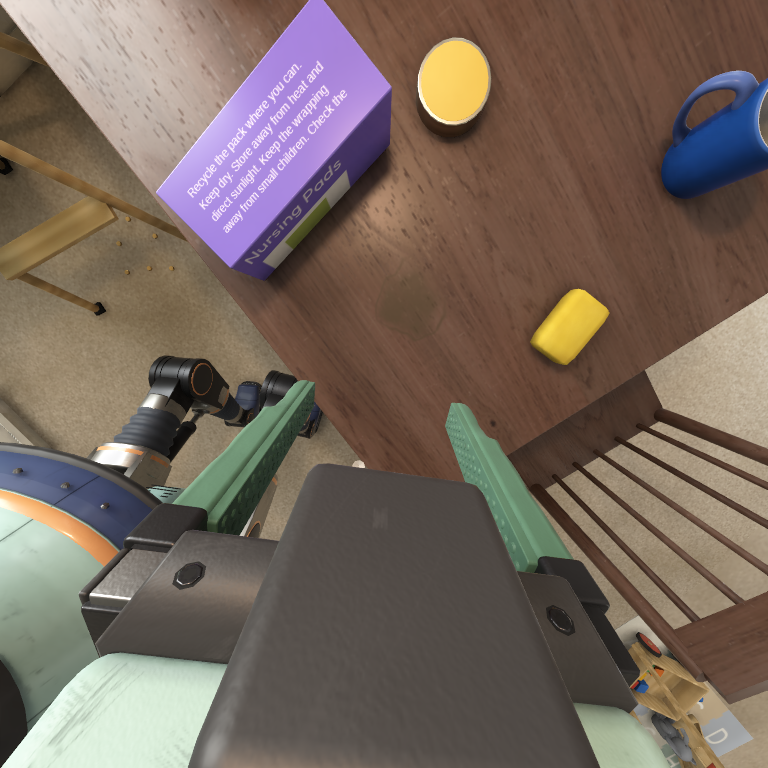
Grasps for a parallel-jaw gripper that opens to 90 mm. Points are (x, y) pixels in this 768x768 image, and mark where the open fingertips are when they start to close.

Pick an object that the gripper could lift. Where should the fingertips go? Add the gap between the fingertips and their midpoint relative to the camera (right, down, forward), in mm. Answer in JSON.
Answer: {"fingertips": [[411, 100], [485, 114]], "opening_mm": 90, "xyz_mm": [77, -331, 333]}

